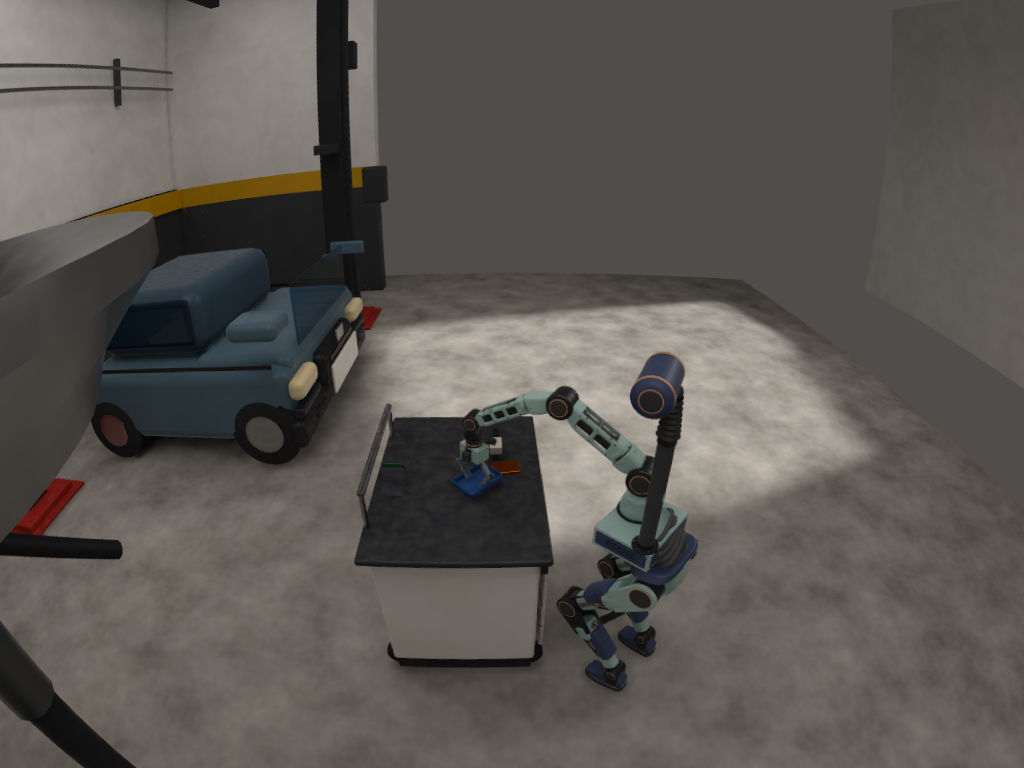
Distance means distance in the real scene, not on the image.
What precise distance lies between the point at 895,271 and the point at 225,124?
10.673 meters

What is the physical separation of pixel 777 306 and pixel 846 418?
320.8cm

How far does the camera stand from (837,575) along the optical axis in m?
2.375

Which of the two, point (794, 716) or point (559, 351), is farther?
point (559, 351)

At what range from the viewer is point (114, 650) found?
5.933ft

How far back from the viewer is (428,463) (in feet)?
6.844

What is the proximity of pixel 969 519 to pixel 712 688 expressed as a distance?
253.6 centimetres

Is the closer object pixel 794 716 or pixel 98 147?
pixel 794 716

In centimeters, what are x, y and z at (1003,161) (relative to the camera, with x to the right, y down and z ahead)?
(666.6, -301.8, 430.1)

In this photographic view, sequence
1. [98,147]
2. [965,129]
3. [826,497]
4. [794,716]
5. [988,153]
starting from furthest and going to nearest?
1. [965,129]
2. [988,153]
3. [98,147]
4. [826,497]
5. [794,716]

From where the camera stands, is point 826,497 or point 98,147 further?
point 98,147

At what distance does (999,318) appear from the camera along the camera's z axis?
4.835 m

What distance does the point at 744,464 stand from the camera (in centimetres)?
336.5

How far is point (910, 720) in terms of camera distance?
1.497 m

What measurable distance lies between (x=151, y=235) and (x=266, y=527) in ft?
9.521

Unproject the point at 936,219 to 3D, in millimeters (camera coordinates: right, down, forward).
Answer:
(6608, -2561, 5893)

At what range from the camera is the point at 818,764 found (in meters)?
1.443

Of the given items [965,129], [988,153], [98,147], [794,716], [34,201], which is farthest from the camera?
[965,129]

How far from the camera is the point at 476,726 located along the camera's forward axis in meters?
1.761

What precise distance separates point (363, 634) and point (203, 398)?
6.386 feet

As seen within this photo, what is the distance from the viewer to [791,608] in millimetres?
2219

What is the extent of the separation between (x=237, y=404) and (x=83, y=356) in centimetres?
325.3

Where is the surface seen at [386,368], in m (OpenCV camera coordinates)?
(-1.160, -0.143, 4.702)
